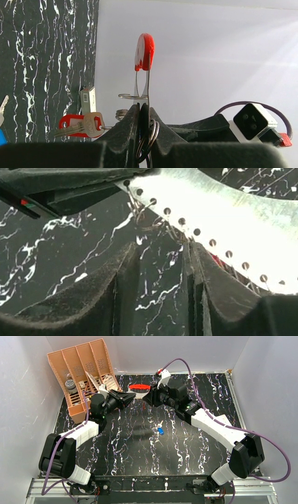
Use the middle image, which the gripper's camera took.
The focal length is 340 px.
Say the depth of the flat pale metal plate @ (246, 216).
about 16.9 cm
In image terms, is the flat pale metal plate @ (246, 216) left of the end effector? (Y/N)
N
